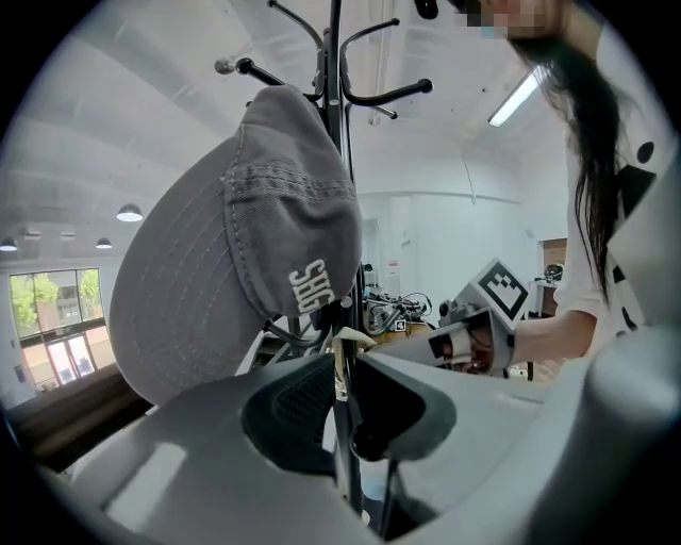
At what distance from the camera does the surface at 303,232 appear?
[a] 3.0 in [b] 1.4 in [c] 6.2 in [d] 12.8 in
a
Depth of the surface at 309,252 from the viewer?
[a] 1.9 in [b] 1.1 in [c] 5.5 in [d] 3.2 in
d
quick check: the surface at 382,365 or the surface at 261,360 closer to cam?
[a] the surface at 382,365 [b] the surface at 261,360
a
is the surface at 362,175 behind the surface at 272,220 depth-wise
[a] No [b] Yes
b
Give the 3D distance separating the surface at 362,175 and the surface at 382,365.
[a] 101.6 in [b] 175.2 in
a
The surface at 428,278 is less than 200 in from camera, true?
[a] Yes [b] No
a
